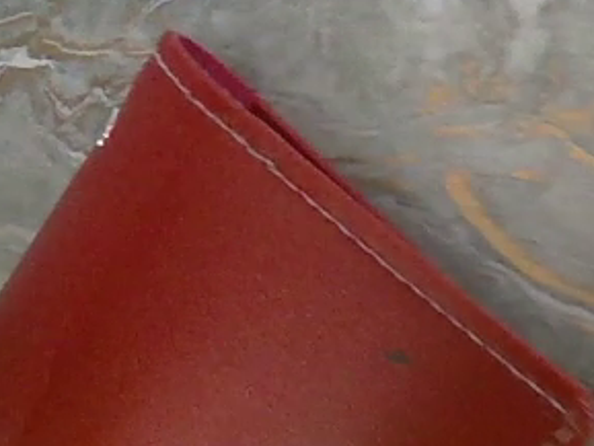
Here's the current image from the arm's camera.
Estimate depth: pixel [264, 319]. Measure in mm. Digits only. 103
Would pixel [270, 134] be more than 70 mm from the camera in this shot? Yep
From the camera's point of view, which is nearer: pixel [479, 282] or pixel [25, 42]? pixel [479, 282]
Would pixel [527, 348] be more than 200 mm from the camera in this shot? Nope
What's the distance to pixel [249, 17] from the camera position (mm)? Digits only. 125
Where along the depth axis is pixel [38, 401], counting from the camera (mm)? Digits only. 120
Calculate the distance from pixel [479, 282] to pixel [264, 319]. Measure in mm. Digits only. 29
